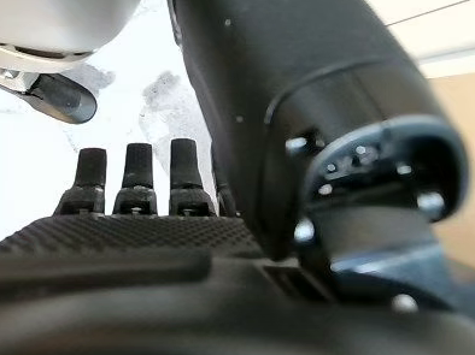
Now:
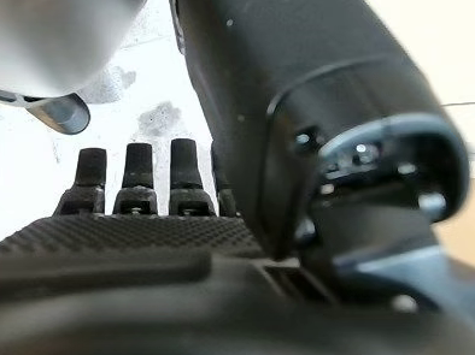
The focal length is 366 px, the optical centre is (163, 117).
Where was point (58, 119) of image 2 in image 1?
[66, 111]
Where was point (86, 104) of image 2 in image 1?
[91, 93]
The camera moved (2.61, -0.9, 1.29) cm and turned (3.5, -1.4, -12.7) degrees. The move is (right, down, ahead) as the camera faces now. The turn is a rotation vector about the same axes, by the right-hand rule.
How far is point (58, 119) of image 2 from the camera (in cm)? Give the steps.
Match in image 1: (66, 111)
Lens distortion: small
With the camera's turn undone = (66, 111) rotated by (-3.5, 1.4, 12.7) degrees = (77, 113)
Shift in x = 77 − 58 = 19 px
Pixels from centre = 77 − 163 = -86 px
Depth = (focal length × move right − pixels from centre × move ahead) / shift = (366 × 2.61 − (-86) × 1.29) / 19 = (955.26 − (-110.94)) / 19 = 1066.2 / 19 = 56.1 cm
